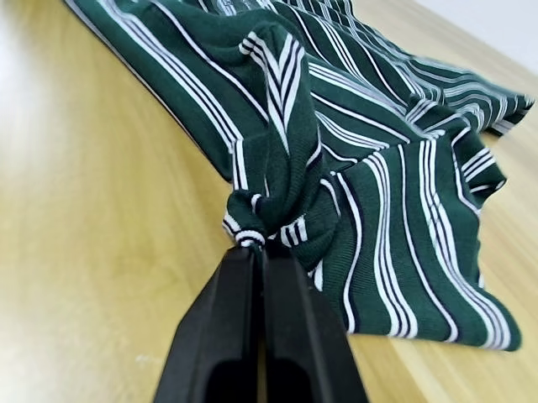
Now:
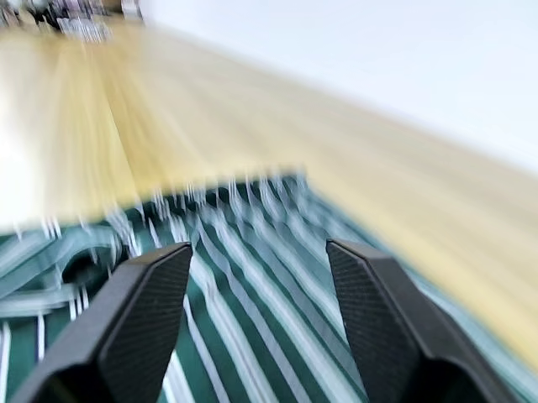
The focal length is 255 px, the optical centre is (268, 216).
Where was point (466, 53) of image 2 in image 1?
out of view
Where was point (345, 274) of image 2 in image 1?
on the gripper
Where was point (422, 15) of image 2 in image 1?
out of view
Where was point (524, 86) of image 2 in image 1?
out of view
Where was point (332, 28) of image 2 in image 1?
out of view
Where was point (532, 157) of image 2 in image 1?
out of view
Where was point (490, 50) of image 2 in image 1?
out of view
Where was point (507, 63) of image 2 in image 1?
out of view
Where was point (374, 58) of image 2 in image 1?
out of view
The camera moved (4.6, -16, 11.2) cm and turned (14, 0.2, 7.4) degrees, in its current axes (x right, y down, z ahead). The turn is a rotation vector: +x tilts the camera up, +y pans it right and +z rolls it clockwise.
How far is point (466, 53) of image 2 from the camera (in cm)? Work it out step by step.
In image 1: out of view, so can't triangulate
Estimated depth: about 43.2 cm
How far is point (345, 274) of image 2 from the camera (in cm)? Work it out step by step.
In image 1: it moves with the camera, so can't triangulate
Estimated depth: about 8.2 cm
